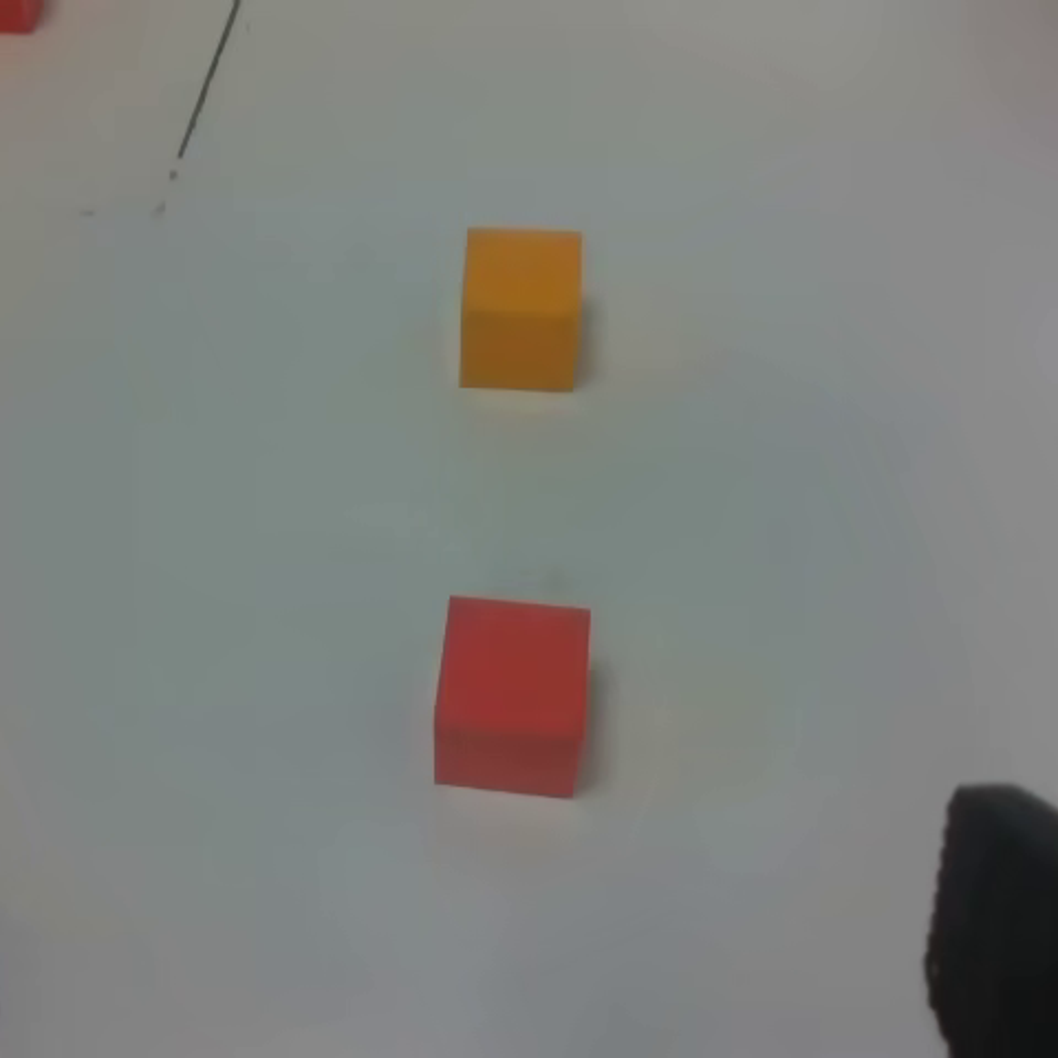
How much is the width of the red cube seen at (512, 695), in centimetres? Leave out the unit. 3.7
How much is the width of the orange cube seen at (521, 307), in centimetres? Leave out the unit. 3.6
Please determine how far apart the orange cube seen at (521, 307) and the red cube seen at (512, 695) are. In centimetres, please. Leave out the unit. 13.5
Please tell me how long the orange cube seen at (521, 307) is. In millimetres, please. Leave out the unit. 50
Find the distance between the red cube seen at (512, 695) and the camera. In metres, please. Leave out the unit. 0.332
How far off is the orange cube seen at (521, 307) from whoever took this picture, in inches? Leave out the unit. 16.1
